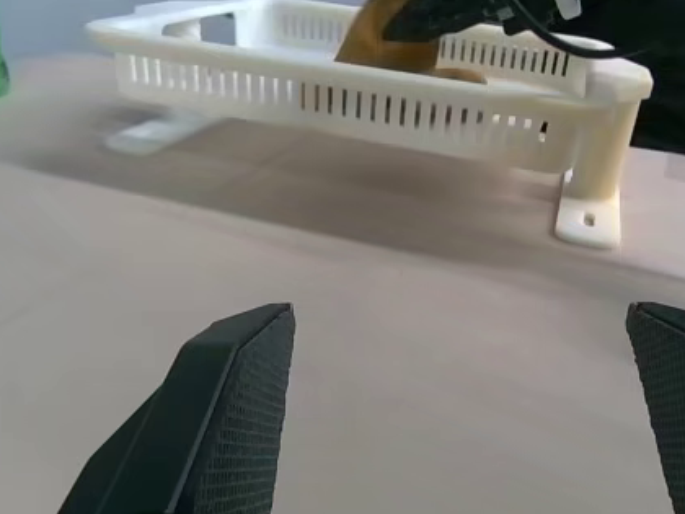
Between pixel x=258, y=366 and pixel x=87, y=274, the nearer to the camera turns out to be pixel x=258, y=366.
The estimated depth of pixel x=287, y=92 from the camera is 40 cm.
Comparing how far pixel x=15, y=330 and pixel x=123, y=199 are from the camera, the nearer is pixel x=15, y=330.
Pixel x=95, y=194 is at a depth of 44 cm.
